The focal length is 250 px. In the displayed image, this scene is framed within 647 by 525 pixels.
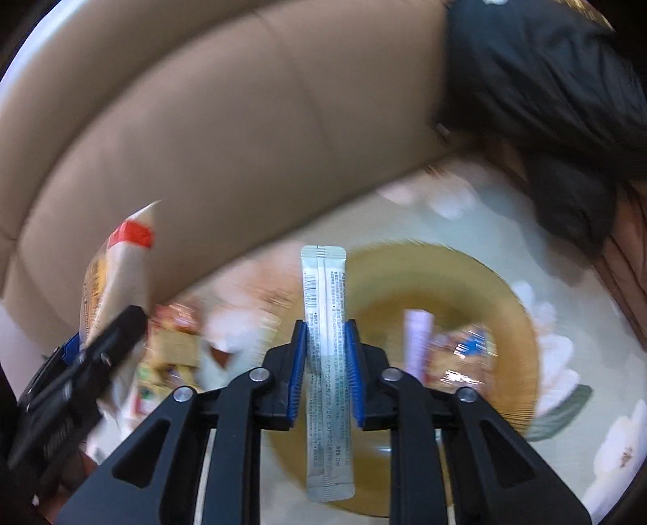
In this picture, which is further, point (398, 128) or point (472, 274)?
point (398, 128)

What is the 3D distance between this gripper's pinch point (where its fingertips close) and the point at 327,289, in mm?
27

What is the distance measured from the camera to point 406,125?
0.350 meters

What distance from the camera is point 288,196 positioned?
369 millimetres

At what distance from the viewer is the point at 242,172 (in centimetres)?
31.8

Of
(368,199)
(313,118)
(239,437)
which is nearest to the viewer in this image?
(239,437)

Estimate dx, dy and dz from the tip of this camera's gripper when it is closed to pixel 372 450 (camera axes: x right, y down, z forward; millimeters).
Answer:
(48, 156, 83)

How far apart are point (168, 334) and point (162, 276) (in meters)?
0.123

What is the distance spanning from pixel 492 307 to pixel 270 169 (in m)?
0.336

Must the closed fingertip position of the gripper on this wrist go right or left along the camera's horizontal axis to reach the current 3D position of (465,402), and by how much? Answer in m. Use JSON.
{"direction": "right", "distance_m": 0.043}

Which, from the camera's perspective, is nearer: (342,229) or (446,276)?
(446,276)

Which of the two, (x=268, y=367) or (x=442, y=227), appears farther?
(x=442, y=227)

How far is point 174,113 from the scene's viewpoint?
0.718ft

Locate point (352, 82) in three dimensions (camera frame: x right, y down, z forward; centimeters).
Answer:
(3.7, -26.7, 27.5)

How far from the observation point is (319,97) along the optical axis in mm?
278

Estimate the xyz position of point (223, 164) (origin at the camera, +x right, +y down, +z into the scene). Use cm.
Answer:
(-14.1, -14.6, 29.8)

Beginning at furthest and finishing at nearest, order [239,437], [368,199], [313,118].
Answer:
[368,199]
[313,118]
[239,437]

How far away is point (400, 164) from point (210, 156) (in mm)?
312

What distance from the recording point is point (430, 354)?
234 mm

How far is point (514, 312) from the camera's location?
0.647 feet

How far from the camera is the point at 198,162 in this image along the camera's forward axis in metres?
0.279

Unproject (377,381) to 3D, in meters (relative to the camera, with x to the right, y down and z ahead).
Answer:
(0.018, 0.039, 0.079)

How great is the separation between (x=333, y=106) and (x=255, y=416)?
1.188 feet

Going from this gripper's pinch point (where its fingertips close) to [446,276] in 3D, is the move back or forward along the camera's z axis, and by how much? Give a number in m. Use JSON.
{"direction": "forward", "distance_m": 0.118}

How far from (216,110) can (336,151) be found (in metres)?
0.187

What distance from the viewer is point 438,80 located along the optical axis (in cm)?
29.7

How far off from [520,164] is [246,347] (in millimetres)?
537
